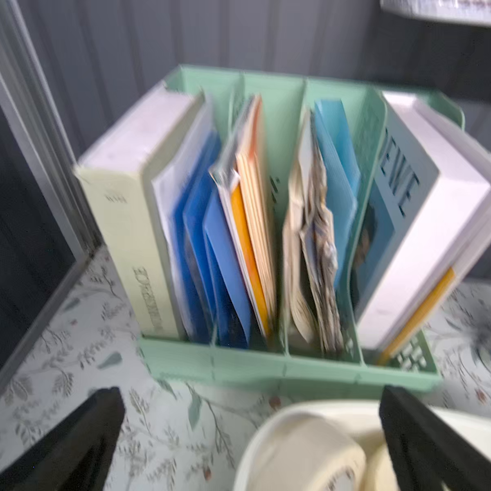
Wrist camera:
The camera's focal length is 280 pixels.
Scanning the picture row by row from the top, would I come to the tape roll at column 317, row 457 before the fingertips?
no
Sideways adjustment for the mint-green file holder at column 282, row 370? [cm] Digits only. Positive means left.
-3.9
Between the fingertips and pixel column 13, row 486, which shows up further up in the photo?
the fingertips
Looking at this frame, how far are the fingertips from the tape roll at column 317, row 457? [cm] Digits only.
18.7
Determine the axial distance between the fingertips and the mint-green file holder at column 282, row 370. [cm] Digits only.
15.1
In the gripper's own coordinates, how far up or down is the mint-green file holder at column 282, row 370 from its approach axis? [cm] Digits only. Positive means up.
-16.7
